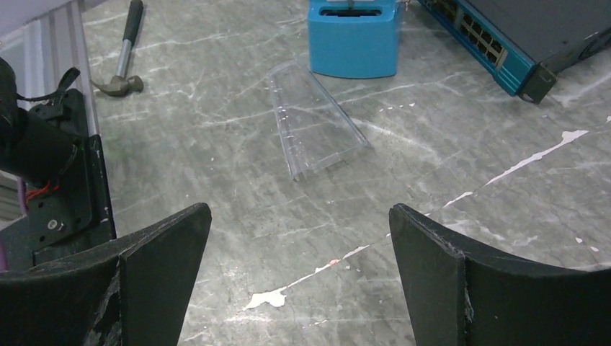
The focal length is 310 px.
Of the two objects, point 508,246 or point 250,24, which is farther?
point 250,24

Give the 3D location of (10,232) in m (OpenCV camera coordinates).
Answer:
(-0.321, 0.065, 0.331)

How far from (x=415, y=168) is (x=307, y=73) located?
0.518ft

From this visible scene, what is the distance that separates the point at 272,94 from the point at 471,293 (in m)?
0.301

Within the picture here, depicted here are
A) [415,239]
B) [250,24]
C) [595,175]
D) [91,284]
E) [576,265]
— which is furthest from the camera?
[250,24]

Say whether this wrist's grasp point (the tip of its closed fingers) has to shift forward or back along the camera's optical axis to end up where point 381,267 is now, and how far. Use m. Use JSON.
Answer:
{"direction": "forward", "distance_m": 0.105}

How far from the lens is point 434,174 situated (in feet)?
0.907

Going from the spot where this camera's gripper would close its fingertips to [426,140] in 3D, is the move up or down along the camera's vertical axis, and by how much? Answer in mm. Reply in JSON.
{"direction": "up", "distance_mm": 48}

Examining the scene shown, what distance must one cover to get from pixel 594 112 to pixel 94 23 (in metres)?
0.627

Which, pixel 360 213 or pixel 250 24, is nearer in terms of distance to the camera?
pixel 360 213

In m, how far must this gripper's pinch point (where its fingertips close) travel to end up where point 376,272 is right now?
0.135

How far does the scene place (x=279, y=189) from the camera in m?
0.298

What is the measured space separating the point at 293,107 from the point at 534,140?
227 mm

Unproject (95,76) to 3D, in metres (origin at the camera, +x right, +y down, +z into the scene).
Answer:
(-0.288, -0.128, 0.413)

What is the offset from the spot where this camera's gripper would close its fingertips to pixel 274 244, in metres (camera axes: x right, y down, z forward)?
(-0.026, 0.046, 0.128)

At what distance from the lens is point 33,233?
1.034 ft

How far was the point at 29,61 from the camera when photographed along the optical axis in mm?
446

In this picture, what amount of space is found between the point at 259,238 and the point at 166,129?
0.175 meters

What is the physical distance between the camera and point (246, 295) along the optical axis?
0.868 feet

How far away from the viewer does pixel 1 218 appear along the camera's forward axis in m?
0.342

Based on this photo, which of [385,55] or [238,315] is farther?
[385,55]

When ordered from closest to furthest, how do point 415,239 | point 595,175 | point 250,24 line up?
point 415,239 < point 595,175 < point 250,24

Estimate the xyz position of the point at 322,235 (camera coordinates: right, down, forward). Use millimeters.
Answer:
(10, 56, 273)

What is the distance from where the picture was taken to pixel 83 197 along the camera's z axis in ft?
1.051

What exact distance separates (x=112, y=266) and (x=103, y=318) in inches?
0.47

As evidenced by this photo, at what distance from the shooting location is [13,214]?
0.343m

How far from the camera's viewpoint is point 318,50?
12.53 inches
